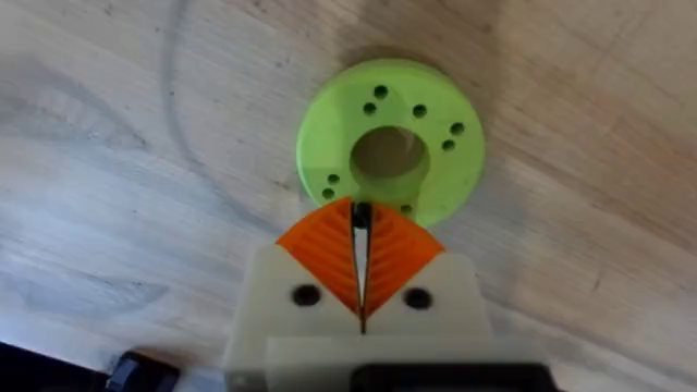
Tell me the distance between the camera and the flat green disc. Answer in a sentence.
Seen from the camera, the flat green disc lies at a depth of 0.202 m.

